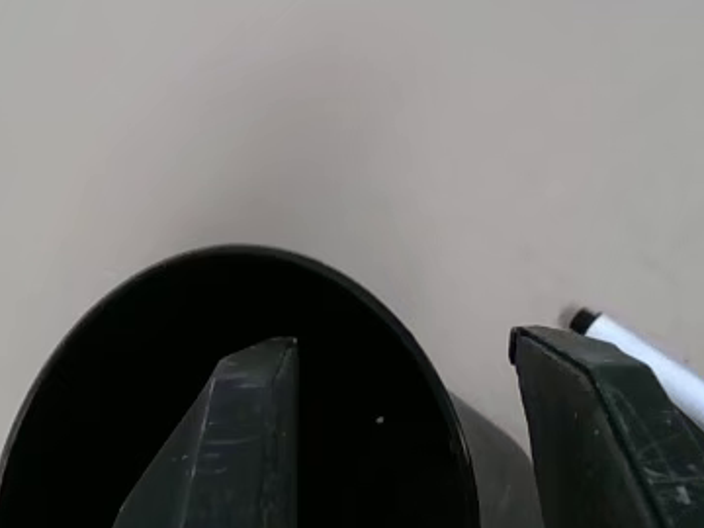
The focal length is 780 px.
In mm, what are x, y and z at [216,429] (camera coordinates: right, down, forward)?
(-13, 16, 72)

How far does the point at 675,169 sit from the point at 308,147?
11.6 cm

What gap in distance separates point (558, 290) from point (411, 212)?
0.052 metres

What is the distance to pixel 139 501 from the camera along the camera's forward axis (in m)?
0.066

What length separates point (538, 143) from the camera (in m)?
0.237

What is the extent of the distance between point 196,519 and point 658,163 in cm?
19.4

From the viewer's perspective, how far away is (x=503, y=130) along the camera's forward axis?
0.793ft

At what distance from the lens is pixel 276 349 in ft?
0.305

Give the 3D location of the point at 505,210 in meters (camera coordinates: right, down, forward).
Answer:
(0.046, -0.016, 0.236)

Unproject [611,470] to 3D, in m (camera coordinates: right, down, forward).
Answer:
(0.024, 0.019, 0.071)

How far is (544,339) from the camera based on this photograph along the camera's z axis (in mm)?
101

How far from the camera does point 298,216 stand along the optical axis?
26.2 centimetres

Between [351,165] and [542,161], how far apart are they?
0.062m

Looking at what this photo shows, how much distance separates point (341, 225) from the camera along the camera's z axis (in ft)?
0.837

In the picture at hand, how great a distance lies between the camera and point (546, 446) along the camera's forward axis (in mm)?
95

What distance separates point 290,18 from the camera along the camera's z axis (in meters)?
0.280

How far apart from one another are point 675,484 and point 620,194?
0.558ft
